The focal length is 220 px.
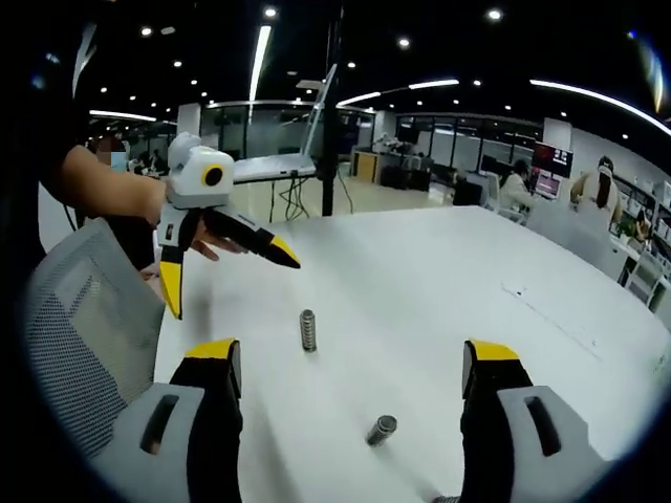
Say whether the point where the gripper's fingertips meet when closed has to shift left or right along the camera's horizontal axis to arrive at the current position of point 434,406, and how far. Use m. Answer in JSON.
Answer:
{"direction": "right", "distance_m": 0.085}

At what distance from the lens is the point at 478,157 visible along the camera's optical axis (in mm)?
4353

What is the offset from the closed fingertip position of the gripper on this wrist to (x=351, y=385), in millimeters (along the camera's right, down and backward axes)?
(3, 77, -67)

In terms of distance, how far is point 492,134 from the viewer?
3970 mm

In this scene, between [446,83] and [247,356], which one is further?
[446,83]

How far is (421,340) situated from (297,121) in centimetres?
562.1

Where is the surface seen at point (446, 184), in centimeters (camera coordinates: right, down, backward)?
(241.5, -148.9, -475.5)

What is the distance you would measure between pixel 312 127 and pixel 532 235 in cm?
91.7

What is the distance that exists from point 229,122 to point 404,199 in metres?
4.420

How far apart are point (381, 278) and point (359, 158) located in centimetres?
520.4

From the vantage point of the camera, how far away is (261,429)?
13.6 cm

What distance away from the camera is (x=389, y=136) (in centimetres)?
535.7

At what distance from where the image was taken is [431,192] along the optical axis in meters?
5.020

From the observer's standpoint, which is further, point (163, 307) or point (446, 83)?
point (446, 83)

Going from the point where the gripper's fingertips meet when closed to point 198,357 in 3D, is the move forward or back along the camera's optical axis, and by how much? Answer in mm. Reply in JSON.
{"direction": "back", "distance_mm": 67}

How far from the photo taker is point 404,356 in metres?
0.227

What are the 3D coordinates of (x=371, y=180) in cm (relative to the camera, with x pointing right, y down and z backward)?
(64.9, -160.1, -513.7)

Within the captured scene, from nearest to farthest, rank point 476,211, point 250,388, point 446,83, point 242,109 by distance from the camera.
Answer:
point 250,388 → point 476,211 → point 446,83 → point 242,109

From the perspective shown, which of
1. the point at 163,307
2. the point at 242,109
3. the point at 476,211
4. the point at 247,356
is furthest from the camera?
the point at 242,109

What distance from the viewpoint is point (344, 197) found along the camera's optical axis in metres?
3.887

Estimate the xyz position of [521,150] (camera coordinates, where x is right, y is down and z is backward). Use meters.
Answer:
(3.983, -2.187, -3.442)

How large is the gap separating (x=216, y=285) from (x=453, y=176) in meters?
5.365

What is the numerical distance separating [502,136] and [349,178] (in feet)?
13.223

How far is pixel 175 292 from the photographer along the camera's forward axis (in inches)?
5.27

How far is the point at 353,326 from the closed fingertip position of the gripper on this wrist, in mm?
151

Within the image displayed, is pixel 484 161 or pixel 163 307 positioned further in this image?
pixel 484 161

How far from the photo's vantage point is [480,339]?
0.799ft
